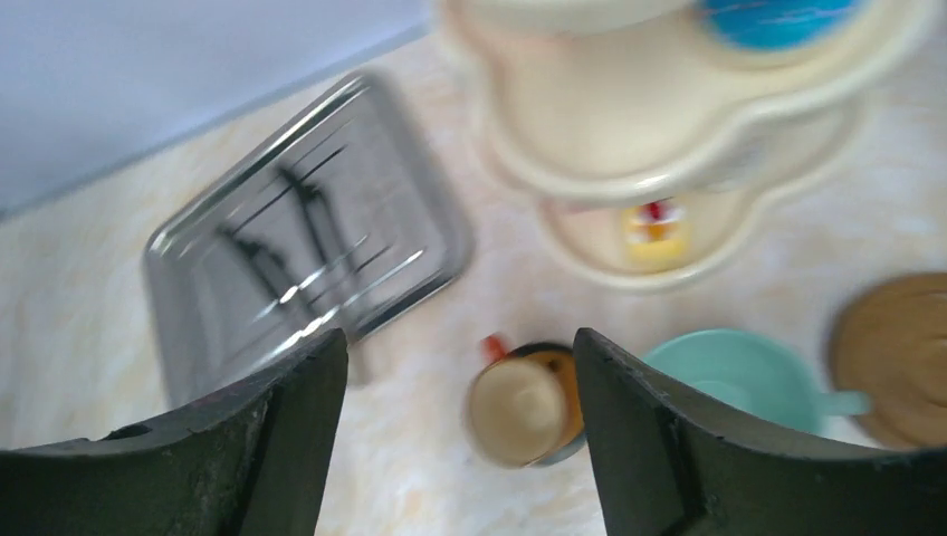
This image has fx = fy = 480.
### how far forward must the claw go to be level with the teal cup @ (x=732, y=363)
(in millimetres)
The teal cup @ (x=732, y=363) is 58 millimetres ahead.

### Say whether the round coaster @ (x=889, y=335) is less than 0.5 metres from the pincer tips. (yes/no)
yes

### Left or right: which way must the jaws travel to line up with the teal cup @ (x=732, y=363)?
right

